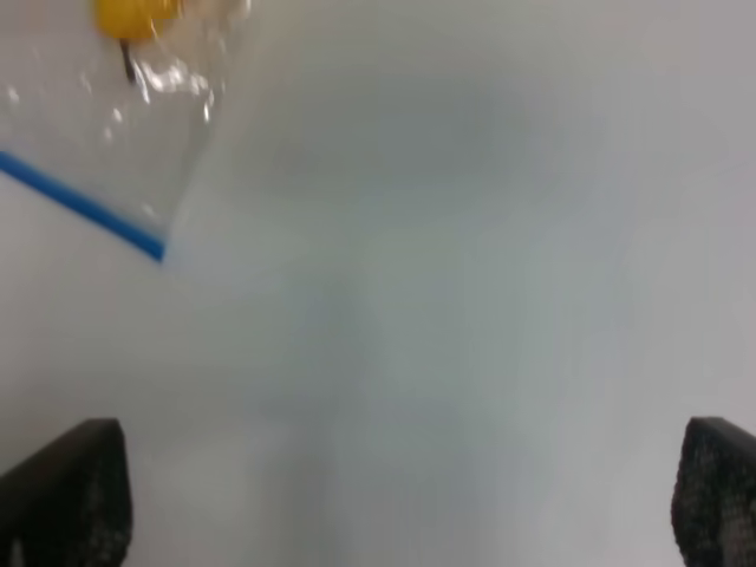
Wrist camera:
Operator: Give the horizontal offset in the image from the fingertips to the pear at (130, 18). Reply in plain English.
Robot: Best guess: 0.122 m left.
